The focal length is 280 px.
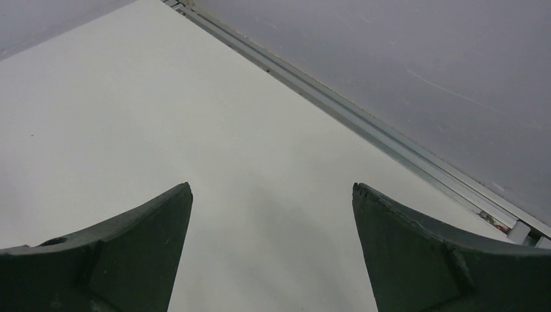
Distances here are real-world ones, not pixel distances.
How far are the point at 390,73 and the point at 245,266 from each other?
24.3 cm

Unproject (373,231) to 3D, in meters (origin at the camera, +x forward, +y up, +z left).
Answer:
(0.117, -0.031, -0.041)

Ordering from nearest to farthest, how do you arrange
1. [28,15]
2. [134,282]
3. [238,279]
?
[134,282], [238,279], [28,15]

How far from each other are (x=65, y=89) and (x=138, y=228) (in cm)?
38.7

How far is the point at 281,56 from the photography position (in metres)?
0.426

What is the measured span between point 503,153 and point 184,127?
12.62 inches

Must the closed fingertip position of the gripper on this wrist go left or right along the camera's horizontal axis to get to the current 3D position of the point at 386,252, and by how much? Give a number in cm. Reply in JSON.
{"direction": "right", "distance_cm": 4.3}

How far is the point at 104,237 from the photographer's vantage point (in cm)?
7.8

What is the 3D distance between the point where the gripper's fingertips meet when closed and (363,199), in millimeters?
47

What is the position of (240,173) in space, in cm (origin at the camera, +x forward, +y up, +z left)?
(27.6, -1.7, 3.3)

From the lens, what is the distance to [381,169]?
0.872 feet

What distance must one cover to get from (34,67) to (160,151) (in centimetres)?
28.7

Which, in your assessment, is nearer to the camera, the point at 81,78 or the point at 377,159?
the point at 377,159

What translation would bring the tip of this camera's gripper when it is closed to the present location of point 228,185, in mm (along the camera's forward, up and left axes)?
(120, -11, 42)

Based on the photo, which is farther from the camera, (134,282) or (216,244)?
(216,244)

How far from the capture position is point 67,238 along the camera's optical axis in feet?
0.256

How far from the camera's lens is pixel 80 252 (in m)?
0.064

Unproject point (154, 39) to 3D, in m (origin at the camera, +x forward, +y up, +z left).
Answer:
(0.427, 0.180, 0.182)

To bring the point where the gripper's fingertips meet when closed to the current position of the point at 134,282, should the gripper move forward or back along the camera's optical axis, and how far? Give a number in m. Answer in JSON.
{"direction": "back", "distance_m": 0.061}

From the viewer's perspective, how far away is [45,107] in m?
0.358

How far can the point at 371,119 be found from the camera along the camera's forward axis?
0.326 m

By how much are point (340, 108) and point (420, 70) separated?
0.305 feet

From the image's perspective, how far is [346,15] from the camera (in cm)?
29.8

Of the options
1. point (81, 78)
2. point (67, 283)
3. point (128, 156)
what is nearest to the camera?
point (67, 283)

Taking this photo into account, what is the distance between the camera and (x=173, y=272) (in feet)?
0.401

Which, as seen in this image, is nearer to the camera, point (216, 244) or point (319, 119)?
point (216, 244)

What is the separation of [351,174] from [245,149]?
0.108 meters
